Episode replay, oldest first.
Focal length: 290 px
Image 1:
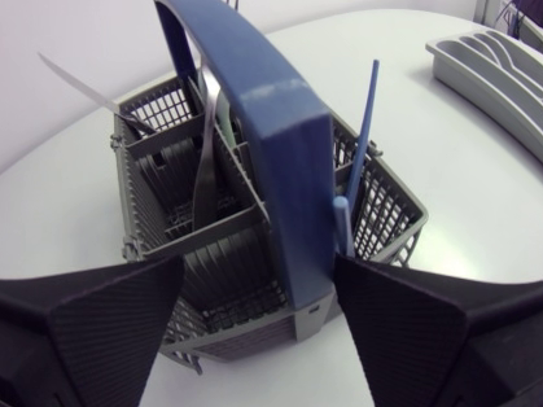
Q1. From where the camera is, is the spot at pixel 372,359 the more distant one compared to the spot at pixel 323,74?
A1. No.

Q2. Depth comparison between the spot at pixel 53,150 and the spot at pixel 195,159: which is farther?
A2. The spot at pixel 53,150, by depth.

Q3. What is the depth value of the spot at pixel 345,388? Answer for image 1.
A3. Roughly 7.5 inches.

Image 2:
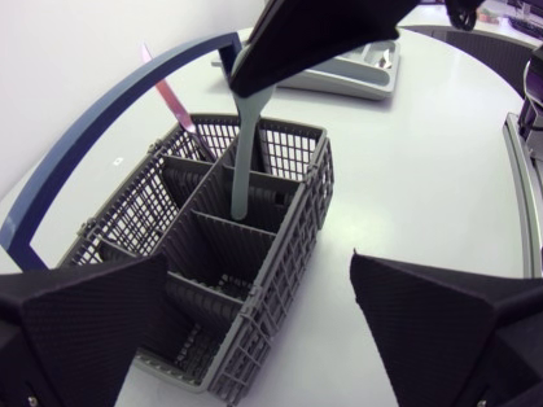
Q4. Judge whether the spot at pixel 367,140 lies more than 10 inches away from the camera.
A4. Yes.

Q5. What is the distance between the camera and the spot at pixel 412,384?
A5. Approximately 2.5 inches.

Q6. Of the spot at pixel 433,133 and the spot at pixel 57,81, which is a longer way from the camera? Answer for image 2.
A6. Looks like the spot at pixel 57,81.

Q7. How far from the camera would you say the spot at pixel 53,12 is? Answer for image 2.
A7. 16.7 inches from the camera.

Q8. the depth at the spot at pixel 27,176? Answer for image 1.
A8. It's about 14.7 inches away.

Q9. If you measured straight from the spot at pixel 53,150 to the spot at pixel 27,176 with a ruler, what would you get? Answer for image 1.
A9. Close to 2.6 inches.

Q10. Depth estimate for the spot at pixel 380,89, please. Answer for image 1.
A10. That's 15.5 inches.

